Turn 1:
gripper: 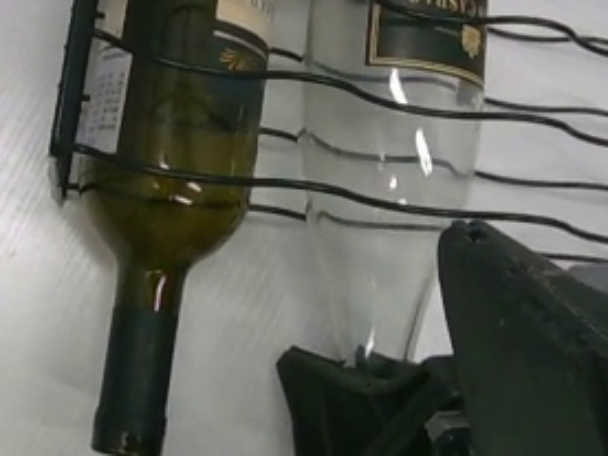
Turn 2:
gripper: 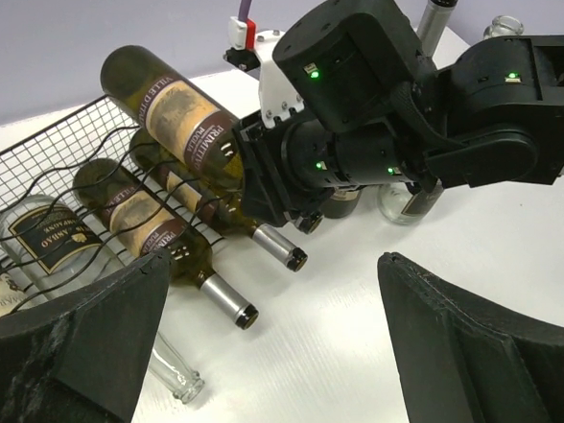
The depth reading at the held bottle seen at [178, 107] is 38.4cm.
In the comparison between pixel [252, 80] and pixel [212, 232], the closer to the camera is pixel [212, 232].
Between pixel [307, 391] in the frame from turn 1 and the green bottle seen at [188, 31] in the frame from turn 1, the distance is 16.5cm.
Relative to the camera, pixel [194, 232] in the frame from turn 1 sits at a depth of 35.6cm.
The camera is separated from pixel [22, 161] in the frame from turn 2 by 57.4cm.
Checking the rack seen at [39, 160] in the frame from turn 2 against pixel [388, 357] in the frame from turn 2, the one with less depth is pixel [388, 357] in the frame from turn 2.
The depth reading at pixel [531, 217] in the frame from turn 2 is 59.4cm.
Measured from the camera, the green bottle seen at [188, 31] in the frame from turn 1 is 34.3cm away.
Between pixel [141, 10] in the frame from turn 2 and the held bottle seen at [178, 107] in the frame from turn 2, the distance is 30.7cm.
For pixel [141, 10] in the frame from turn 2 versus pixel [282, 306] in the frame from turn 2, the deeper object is pixel [141, 10] in the frame from turn 2.
